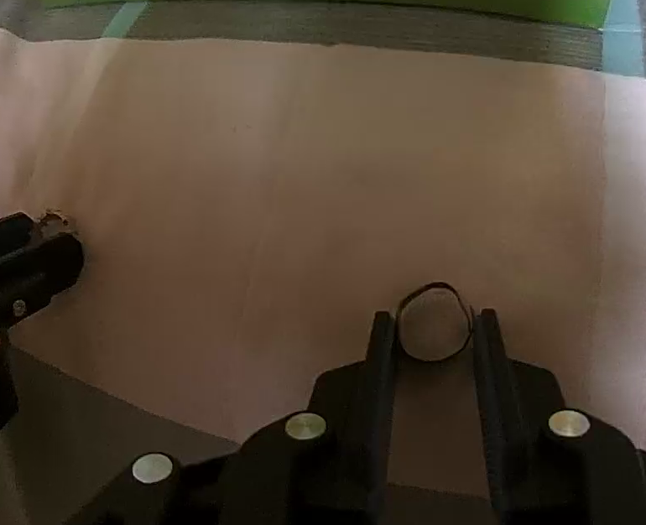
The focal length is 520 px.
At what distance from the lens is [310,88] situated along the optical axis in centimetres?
16.5

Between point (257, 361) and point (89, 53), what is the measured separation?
0.526ft

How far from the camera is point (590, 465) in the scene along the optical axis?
0.064 meters

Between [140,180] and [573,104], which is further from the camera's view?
[140,180]

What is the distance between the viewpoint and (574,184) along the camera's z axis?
0.132 metres

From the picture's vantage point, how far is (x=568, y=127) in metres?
0.138

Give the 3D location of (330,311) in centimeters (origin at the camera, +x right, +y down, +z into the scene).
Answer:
(0.2, 1.3, 13.8)

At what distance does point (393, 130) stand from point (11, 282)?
12.5cm

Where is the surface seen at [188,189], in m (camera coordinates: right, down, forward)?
(-0.044, -0.022, 0.163)

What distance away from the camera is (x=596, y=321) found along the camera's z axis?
0.119 meters

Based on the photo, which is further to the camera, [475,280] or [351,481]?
[475,280]

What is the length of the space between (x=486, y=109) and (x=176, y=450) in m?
0.136

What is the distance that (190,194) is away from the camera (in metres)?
0.162

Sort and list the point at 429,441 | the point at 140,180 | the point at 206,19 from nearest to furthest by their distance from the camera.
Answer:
1. the point at 429,441
2. the point at 140,180
3. the point at 206,19

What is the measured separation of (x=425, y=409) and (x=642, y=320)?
0.061 metres

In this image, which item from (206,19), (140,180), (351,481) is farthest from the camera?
(206,19)

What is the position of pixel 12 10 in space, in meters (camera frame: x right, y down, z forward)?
(-0.192, -0.134, 0.237)

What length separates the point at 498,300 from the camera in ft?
0.420

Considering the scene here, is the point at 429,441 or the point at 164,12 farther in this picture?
the point at 164,12

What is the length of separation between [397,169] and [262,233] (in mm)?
44

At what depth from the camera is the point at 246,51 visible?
7.02 inches

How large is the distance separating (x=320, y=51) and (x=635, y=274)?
0.126m

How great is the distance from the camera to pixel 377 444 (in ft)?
0.265
